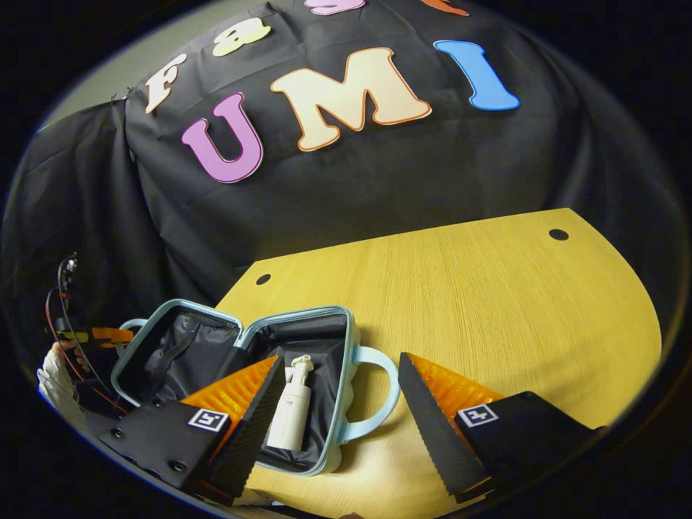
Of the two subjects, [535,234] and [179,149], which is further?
[179,149]

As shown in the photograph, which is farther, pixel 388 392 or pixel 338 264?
pixel 338 264

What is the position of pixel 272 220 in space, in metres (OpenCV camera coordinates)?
(-0.246, -0.150, 0.732)

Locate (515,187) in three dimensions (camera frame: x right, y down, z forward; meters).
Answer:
(0.490, -0.242, 0.501)

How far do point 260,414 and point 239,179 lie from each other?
74.5cm

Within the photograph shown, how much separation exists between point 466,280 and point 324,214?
0.46m

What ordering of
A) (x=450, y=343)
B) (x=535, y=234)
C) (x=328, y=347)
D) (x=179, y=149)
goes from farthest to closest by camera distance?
(x=179, y=149), (x=535, y=234), (x=328, y=347), (x=450, y=343)

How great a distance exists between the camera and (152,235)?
73.1 centimetres

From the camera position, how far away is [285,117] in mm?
516

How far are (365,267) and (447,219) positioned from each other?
294 millimetres

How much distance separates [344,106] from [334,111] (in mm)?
32

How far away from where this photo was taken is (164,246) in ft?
2.61

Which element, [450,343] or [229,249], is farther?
[229,249]

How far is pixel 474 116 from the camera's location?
42.1cm

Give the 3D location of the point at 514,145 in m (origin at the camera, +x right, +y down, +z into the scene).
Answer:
(0.464, -0.360, 0.431)

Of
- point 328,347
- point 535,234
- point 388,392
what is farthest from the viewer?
point 535,234

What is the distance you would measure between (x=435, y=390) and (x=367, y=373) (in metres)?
0.25

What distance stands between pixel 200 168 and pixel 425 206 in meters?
0.76

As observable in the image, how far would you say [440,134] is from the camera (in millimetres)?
484

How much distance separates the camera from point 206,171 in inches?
25.26

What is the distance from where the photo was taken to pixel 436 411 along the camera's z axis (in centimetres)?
7.7

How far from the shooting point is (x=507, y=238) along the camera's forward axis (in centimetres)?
47.5

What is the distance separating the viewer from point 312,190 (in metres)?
0.65
